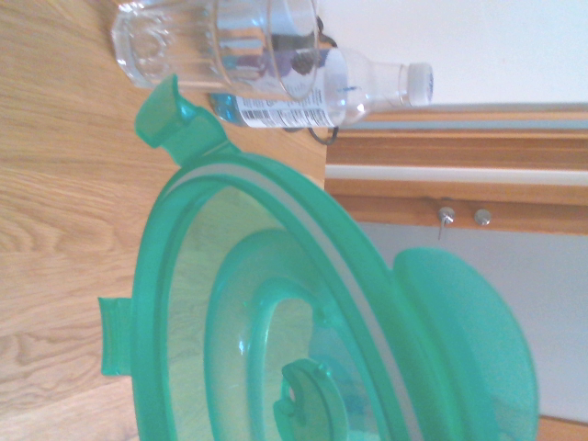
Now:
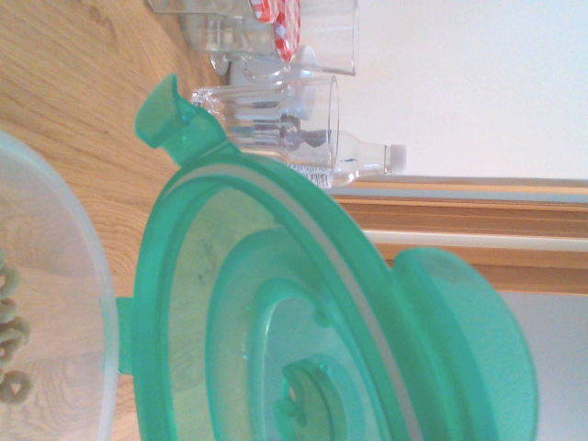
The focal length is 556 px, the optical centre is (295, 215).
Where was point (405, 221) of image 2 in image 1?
[519, 159]
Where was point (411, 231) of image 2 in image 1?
[525, 169]
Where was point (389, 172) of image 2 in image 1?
[406, 102]
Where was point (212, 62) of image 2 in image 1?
out of view
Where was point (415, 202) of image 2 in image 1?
[531, 136]
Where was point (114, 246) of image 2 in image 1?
out of view
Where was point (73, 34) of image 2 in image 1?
out of view
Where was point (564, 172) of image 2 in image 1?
out of view
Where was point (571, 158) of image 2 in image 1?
out of view
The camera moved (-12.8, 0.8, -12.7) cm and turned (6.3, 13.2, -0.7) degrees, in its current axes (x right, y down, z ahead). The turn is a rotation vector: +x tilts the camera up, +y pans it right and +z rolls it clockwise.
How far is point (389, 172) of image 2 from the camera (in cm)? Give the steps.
Match in image 1: (406, 102)
Lens distortion: small
Without the rotation = (406, 102) rotated by (-6.3, -13.2, 0.7) degrees = (277, 167)
Shift in x = 277 − 389 = -112 px
Pixels from centre = 277 − 295 = -18 px
Depth = (focal length × move right − pixels from centre × move ahead) ÷ shift = (556 × (-12.8) − (-18) × (-12.7)) ÷ (-112) = (-7116.8 − 228.6) ÷ (-112) = -7345.4 ÷ (-112) = 65.6 cm
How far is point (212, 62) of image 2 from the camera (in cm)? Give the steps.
Match in image 1: out of view, so can't triangulate
Depth ≈ 57.7 cm
